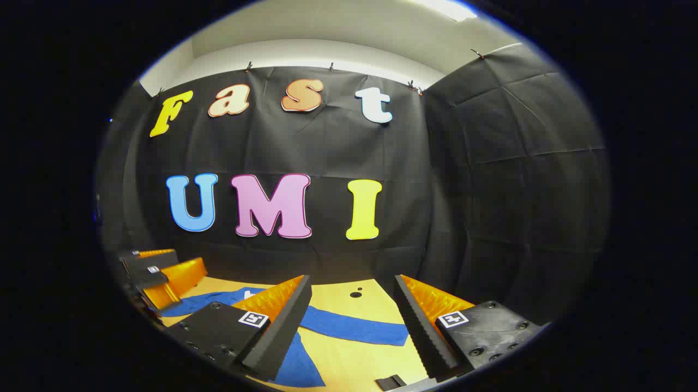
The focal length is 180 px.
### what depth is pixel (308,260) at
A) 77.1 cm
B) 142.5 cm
A)

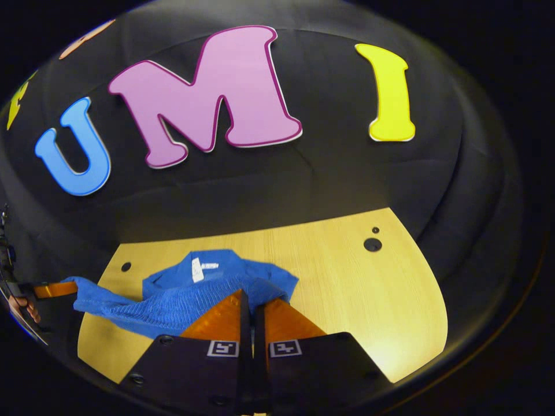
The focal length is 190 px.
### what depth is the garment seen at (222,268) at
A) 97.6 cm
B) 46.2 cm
B)

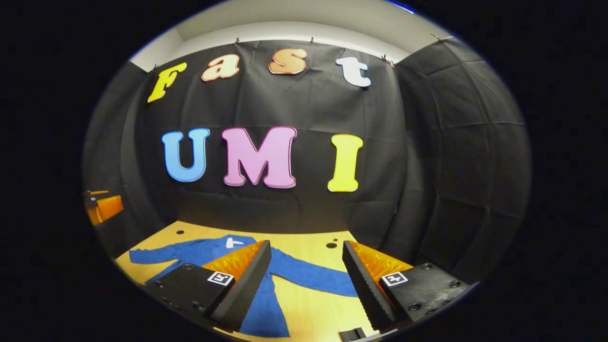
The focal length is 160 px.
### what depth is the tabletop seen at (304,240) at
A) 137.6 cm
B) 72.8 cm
B)

